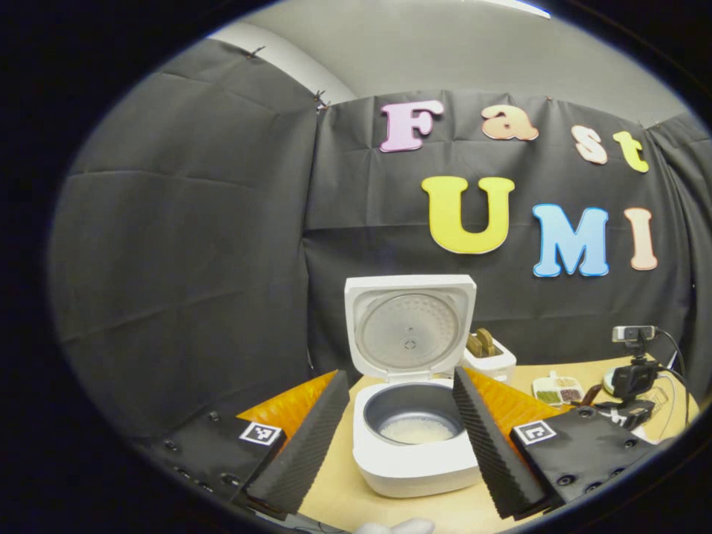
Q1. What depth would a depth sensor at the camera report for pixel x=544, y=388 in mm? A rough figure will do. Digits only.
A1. 482

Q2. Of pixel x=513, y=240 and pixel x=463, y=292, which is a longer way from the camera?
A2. pixel x=513, y=240

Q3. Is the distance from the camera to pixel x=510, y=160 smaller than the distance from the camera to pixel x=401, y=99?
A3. Yes.

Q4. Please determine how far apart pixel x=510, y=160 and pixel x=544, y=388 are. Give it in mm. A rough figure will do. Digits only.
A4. 1011

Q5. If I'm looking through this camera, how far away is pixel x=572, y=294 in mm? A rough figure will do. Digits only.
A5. 656

